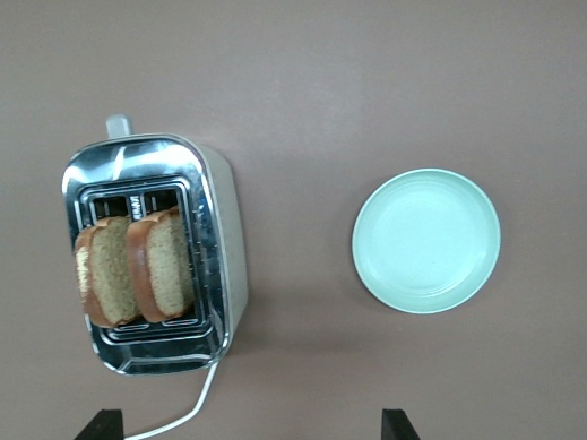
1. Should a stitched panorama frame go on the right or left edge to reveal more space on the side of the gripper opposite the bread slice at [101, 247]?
Right
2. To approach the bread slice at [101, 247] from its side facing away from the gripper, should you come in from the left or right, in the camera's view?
Left
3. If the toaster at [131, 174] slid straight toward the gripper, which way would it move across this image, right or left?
Right
